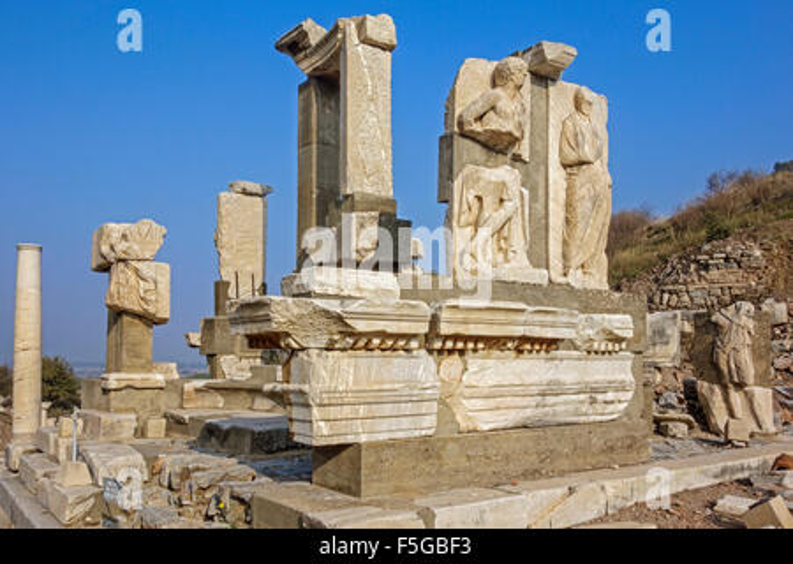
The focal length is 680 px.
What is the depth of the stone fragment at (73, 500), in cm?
409.0
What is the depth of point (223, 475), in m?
4.066
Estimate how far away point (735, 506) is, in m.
3.676
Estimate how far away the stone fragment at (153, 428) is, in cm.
691.0
